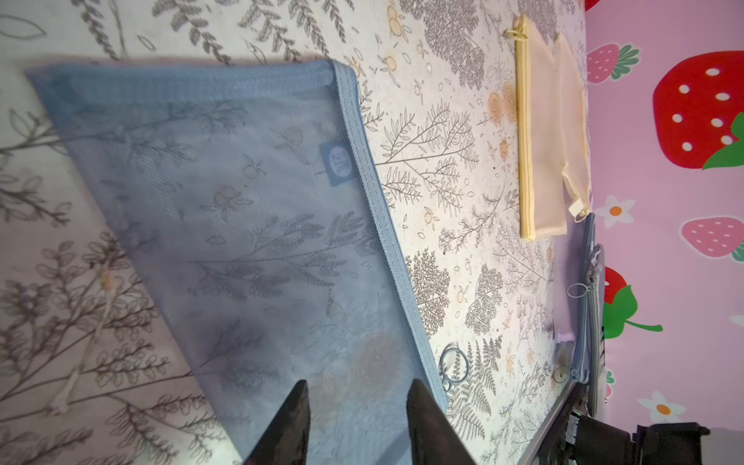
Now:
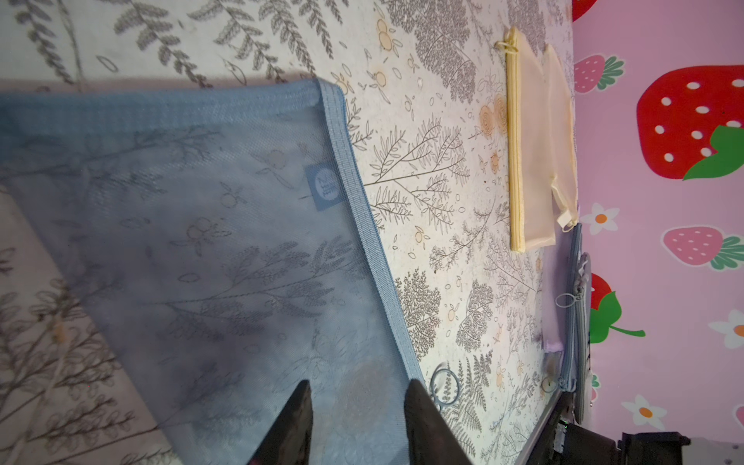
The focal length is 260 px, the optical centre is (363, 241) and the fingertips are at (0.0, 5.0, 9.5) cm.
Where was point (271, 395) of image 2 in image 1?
[288, 356]
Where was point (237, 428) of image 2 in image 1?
[259, 383]
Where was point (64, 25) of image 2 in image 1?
[110, 7]
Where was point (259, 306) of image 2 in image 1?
[278, 271]
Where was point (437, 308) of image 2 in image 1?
[446, 288]
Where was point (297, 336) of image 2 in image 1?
[312, 303]
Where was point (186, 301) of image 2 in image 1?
[213, 262]
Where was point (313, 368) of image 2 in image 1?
[328, 335]
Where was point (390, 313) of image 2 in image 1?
[400, 289]
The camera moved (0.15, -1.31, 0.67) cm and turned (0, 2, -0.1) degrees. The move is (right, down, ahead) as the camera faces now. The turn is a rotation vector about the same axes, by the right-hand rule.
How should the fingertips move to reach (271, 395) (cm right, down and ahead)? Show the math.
Same point in image 1: (288, 356)
Lens distortion: small
Without the rotation = (288, 356) rotated by (0, -2, 0.1) degrees = (278, 357)
Shift in y = 357 - 395 = -38 px
Pixels from centre = 357 - 241 = 116 px
Depth = (focal length * move down - pixels from centre * move ahead) / shift = (260 * (-1.31) - 116 * 0.67) / (-38) = (-340.6 - 77.72) / (-38) = -418.32 / (-38) = 11.0 cm
Right of the camera ~ -3.9 cm
Down from the camera ~ 6.1 cm
From the fingertips = (right, down, depth) - fingertips = (-3.9, 6.1, 11.0) - (0.0, 5.0, 9.5) = (-3.9, 1.1, 1.5) cm
Would closing now pinch that exact spot? maybe
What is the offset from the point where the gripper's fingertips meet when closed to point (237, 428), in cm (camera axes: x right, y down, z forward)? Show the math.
Same point in image 1: (259, 383)
Lens distortion: small
Without the rotation = (259, 383) rotated by (0, -2, 0.1) degrees = (248, 385)
Shift in y = 385 - 428 = -43 px
Pixels from centre = 385 - 241 = 144 px
Depth = (focal length * move down - pixels from centre * move ahead) / shift = (260 * (-1.31) - 144 * 0.67) / (-43) = (-340.6 - 96.48) / (-43) = -437.08 / (-43) = 10.2 cm
Right of the camera ~ -4.9 cm
Down from the camera ~ 6.9 cm
From the fingertips = (right, down, depth) - fingertips = (-4.9, 6.9, 10.2) - (0.0, 5.0, 9.5) = (-4.9, 1.9, 0.7) cm
Would closing now pinch that exact spot? no
